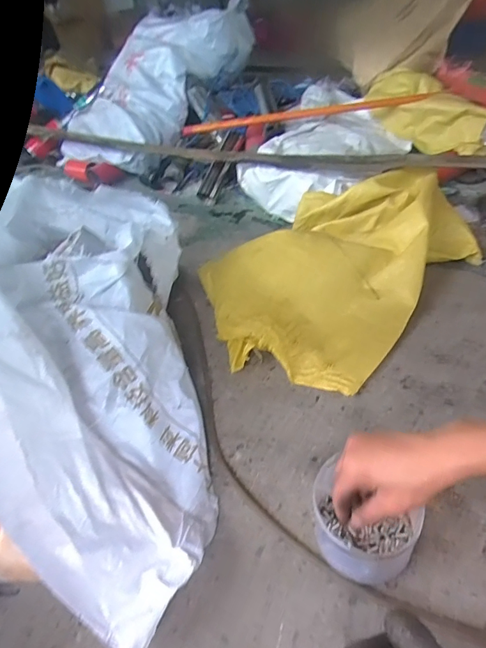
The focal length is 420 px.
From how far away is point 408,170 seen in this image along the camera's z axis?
915mm

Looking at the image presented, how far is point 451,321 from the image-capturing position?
772 mm

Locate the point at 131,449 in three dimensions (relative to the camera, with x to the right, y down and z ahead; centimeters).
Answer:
(-14.9, 16.7, 55.7)

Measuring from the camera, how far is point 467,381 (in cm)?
66.4

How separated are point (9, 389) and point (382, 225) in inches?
31.16

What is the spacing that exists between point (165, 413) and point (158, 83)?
51.77 inches

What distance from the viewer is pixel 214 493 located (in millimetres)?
564

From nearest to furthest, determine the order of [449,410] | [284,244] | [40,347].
[40,347] < [449,410] < [284,244]

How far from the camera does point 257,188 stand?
3.805ft

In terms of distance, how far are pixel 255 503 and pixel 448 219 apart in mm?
725

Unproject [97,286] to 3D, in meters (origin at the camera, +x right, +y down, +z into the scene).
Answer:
(-0.210, -0.054, 0.601)

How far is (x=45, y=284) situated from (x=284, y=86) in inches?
54.77

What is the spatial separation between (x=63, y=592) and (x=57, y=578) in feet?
0.048

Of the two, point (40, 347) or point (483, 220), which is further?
point (483, 220)

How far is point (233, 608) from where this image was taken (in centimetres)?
46.8

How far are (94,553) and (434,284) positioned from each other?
2.478 feet

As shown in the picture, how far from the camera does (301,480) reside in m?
0.569

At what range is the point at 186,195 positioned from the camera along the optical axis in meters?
1.366

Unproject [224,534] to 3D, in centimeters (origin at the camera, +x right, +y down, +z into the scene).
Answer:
(-2.3, 26.3, 52.4)

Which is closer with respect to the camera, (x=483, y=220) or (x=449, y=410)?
(x=449, y=410)

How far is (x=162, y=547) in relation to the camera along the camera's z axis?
18.59 inches

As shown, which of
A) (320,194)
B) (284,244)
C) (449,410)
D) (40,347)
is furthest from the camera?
(320,194)

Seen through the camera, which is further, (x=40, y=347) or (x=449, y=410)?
(x=449, y=410)
